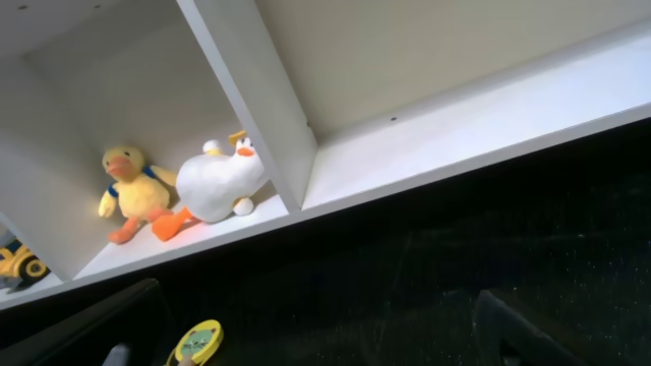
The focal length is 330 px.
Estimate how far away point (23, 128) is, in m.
0.408
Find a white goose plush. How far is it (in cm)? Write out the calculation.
Pixel: (220, 178)
Edges: (194, 156), (215, 221)
Span in the image = √((215 - 194)² + (221 - 156)²) = 68 px
True span ≈ 7.7 cm
Distance from the camera = focal length · true span / span in the image = 330 · 7.7 / 68 = 37.4 cm
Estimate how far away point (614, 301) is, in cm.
23.2
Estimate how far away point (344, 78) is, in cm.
45.6
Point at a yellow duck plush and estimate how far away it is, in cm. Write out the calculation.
Pixel: (136, 191)
Edges: (134, 235), (140, 152)
Span in the image = √((140 - 134)² + (235 - 152)²) = 83 px
True span ≈ 11.7 cm
Distance from the camera = focal length · true span / span in the image = 330 · 11.7 / 83 = 46.5 cm
